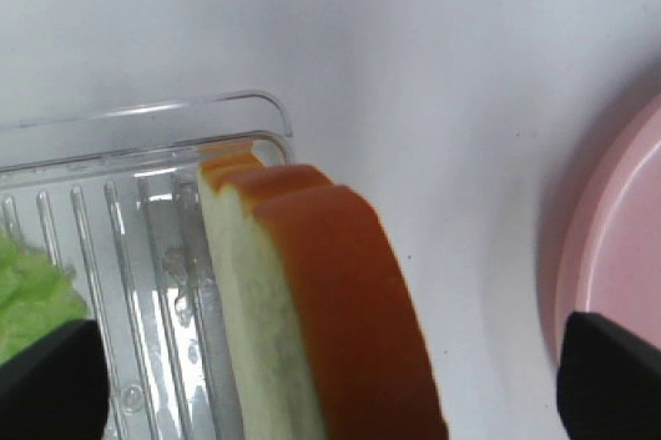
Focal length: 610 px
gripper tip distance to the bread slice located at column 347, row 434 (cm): 3
